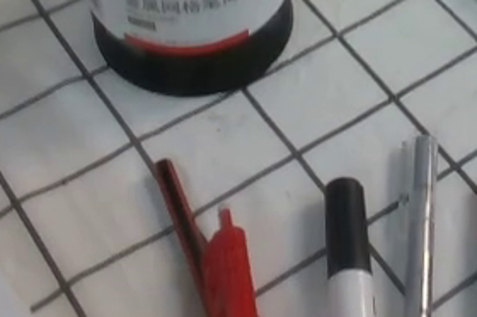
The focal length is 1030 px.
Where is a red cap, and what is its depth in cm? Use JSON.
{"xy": [227, 275], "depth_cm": 35.0}
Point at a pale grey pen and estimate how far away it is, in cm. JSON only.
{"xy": [425, 147], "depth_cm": 39.7}
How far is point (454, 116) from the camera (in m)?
0.416
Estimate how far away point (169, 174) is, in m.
0.387
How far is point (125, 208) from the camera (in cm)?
38.3
